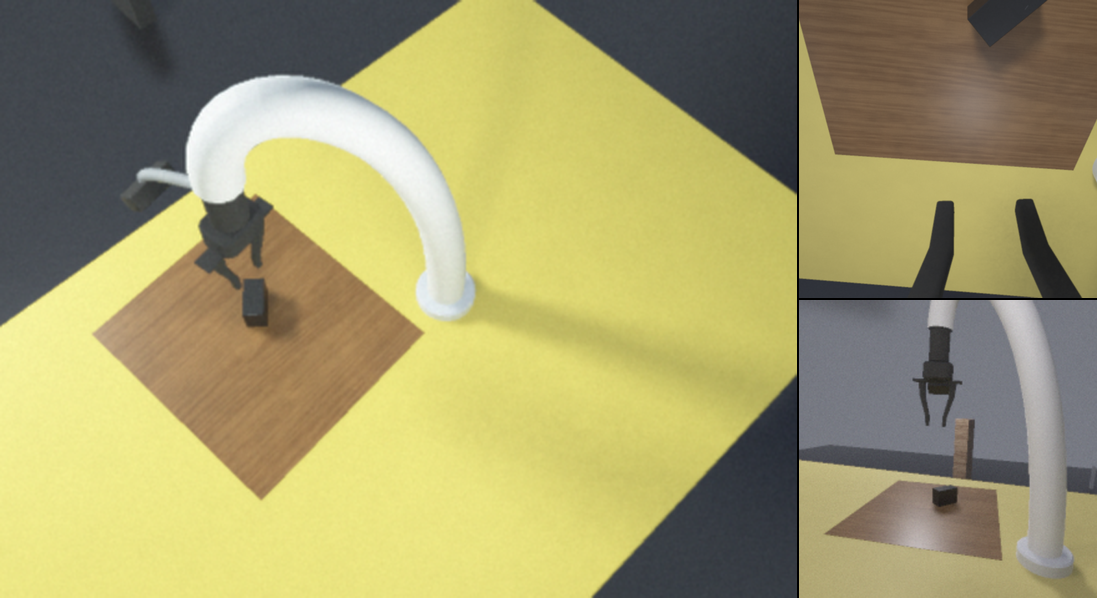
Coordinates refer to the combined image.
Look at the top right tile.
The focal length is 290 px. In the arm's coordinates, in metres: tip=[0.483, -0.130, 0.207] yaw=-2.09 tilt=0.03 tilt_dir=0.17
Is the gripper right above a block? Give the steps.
Block: pixel (999, 16)
Where the gripper would land: (974, 49)
Offset right in the picture ≈ 0.019 m
Offset up in the picture ≈ 0.044 m
Picture right, in the arm's axes = (cos(yaw), sin(yaw)) = (cos(-2.09), sin(-2.09)) = (-0.496, -0.868)
Picture up, in the arm's axes = (-sin(yaw), cos(yaw)) = (0.868, -0.496)
Move = offset right · picture right + offset up · picture up = 0.019 · (-0.496, -0.868) + 0.044 · (0.868, -0.496) = (0.029, -0.038) m
Goal = tip + move = (0.483, -0.130) + (0.029, -0.038) = (0.512, -0.168) m
Length of the move = √(0.029² + (-0.038)²) = 0.048 m
Lined up (within 0.02 m)? 0.048 ≥ 0.02, so no
